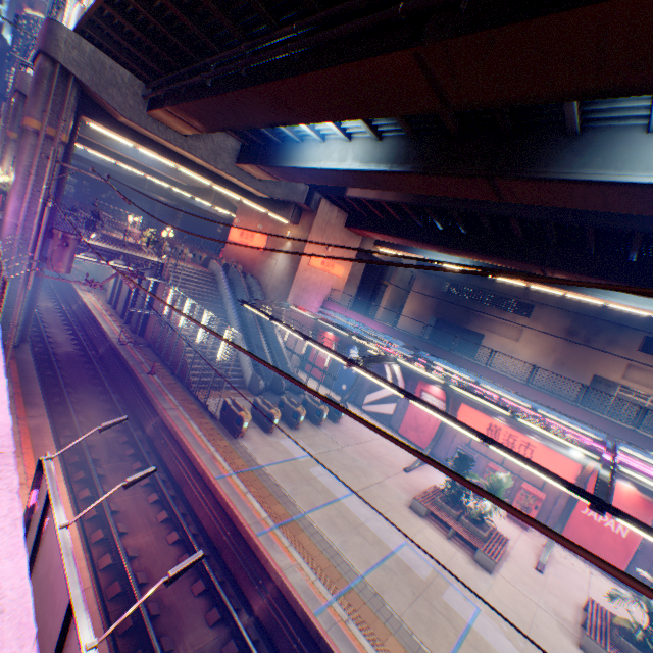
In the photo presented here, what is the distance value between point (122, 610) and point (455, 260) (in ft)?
93.7

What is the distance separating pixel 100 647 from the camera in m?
6.96

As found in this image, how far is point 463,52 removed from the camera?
6285 mm

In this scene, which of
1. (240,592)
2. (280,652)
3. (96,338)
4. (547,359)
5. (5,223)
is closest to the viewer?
(280,652)

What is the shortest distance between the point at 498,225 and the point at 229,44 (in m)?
16.6

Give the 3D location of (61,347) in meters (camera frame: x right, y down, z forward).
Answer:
(-17.59, 1.39, 21.69)

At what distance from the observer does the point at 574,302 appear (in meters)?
35.2

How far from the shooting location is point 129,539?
35.3 ft

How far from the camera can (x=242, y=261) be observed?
3294 centimetres

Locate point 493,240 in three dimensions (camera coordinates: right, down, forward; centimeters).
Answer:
(1072, -554, 2098)

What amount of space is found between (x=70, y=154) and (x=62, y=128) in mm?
1603

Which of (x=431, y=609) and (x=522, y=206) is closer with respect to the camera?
(x=431, y=609)

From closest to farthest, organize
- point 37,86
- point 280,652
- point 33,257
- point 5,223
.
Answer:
point 280,652 < point 33,257 < point 37,86 < point 5,223

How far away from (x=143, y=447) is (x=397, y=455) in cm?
1448

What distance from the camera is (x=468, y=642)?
33.0 feet

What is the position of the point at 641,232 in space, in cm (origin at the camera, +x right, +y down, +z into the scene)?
(1338, -401, 1388)

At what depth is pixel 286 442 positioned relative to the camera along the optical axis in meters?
17.6

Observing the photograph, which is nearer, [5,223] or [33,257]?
[33,257]

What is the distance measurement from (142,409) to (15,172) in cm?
1322

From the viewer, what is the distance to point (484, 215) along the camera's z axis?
1912cm

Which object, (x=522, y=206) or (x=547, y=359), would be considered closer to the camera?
(x=522, y=206)

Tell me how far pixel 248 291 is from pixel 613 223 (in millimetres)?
23678

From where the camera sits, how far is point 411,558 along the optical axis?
41.4 ft
